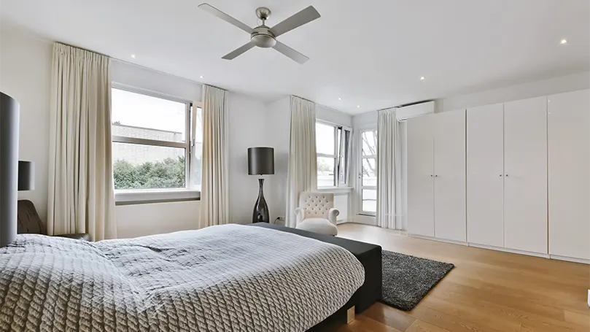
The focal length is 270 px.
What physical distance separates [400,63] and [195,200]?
11.7ft

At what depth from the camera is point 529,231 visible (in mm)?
3779

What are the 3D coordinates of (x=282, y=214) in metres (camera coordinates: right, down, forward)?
(-0.24, 0.93, 5.20)

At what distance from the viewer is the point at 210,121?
4.29 meters

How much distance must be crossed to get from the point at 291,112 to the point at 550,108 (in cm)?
379

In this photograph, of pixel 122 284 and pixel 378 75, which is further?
pixel 378 75

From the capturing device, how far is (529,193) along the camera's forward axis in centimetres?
381

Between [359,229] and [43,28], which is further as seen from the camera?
[359,229]

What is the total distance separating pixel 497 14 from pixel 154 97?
13.7ft

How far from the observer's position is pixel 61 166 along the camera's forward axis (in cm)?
299

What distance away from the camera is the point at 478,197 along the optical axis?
4.23 m

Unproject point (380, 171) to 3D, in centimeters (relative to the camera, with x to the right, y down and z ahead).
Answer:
(189, 11, 597)

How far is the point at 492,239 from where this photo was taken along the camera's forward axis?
13.4ft

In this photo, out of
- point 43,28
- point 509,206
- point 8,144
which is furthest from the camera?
point 509,206

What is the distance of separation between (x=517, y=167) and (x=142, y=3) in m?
5.01

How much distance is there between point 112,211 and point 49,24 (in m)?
2.06

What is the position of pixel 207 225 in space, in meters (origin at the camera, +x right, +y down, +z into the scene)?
(-1.35, 0.91, 4.17)

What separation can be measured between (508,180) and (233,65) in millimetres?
4279

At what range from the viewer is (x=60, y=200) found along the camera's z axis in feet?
9.73

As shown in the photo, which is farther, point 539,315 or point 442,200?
point 442,200

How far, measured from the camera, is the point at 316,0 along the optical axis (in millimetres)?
2273

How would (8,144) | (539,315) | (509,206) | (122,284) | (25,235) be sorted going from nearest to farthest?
(8,144) < (122,284) < (25,235) < (539,315) < (509,206)

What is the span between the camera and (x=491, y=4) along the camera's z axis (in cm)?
233
